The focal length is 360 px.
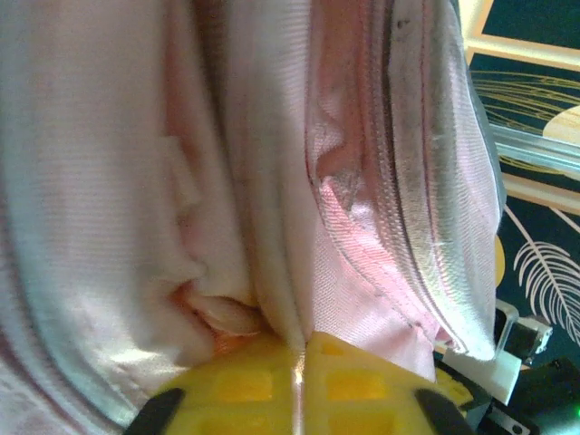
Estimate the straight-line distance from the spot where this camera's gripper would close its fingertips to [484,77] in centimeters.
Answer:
65.9

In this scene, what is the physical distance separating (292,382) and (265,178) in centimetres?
4.1

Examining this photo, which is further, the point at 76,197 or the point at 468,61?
the point at 468,61

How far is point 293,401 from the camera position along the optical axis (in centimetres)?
6.2

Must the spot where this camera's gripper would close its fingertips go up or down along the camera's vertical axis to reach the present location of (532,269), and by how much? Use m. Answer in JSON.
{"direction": "down", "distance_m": 0.065}

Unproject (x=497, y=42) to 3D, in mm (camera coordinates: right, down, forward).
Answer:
(302, -256, 511)

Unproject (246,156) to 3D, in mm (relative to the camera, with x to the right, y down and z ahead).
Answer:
(-9, -13, 75)

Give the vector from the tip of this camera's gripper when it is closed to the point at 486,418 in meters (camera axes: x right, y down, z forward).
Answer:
(0.142, 0.109, 0.163)

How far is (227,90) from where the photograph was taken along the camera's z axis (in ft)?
0.234

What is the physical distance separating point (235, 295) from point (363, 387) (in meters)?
0.034

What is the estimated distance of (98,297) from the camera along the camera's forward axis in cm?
7.2

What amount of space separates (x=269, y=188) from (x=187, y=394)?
0.042 m

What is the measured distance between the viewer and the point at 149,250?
7.2 centimetres

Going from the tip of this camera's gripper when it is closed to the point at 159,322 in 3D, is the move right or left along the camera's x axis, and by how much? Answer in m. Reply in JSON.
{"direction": "left", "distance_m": 0.029}

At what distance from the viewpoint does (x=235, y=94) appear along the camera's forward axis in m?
0.071

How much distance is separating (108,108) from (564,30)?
0.589m

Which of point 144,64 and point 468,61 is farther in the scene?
point 468,61

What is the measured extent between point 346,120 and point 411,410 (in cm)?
6.2

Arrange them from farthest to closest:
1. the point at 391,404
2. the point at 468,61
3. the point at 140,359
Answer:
the point at 468,61 > the point at 140,359 > the point at 391,404

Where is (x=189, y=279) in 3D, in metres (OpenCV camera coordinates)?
(-0.022, 0.013, 0.078)

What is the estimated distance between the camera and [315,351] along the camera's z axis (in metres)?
0.079

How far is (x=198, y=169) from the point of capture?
0.074 meters

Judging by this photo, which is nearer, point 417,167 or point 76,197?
point 76,197

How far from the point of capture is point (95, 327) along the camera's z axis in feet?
0.247

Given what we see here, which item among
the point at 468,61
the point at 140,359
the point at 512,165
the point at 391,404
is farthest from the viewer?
the point at 512,165

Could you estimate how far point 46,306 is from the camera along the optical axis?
0.072 m

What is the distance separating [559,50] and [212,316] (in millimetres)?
613
